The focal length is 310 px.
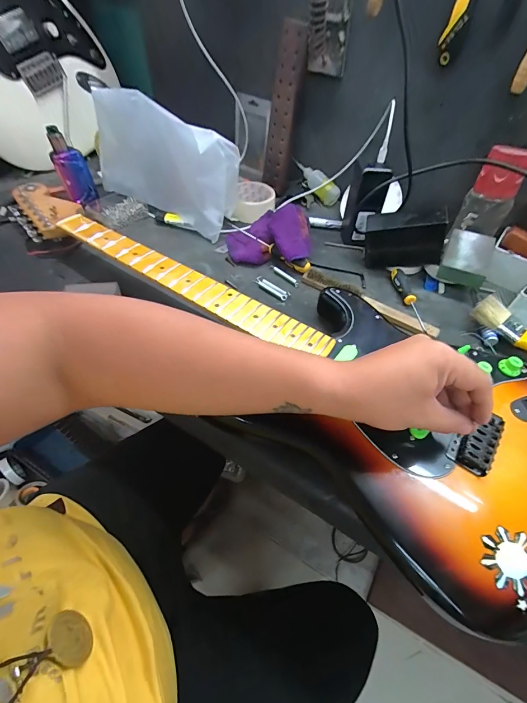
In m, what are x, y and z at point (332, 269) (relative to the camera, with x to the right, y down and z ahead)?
(0.127, -0.138, 0.572)

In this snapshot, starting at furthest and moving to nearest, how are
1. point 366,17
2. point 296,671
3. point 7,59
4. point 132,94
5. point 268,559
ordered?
point 268,559, point 7,59, point 132,94, point 366,17, point 296,671

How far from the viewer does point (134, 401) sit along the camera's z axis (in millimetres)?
285

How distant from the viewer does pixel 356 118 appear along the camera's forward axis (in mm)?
629

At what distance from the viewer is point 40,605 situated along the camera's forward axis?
23.2 centimetres

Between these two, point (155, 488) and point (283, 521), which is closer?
point (155, 488)

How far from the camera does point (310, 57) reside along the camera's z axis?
60.6 cm

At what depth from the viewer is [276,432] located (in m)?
0.32

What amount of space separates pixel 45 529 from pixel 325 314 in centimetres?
41.7

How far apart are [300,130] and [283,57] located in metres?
0.10

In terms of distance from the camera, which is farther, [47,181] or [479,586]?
[47,181]

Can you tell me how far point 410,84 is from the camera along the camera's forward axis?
533 millimetres

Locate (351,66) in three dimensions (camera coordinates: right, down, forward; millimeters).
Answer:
(153, -464, 584)

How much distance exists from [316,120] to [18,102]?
556mm

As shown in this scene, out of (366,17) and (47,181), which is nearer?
(366,17)

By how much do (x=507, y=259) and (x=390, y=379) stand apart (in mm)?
433

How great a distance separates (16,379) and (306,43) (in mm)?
681

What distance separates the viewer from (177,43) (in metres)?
0.75

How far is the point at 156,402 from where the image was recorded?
0.29m

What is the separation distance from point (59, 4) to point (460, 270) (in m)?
0.87

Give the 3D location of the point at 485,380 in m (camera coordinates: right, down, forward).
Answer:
(0.182, 0.026, 0.239)

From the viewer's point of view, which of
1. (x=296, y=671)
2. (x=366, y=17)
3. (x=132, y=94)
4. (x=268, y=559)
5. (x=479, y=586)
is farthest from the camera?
(x=268, y=559)

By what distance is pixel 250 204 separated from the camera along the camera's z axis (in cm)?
65.3
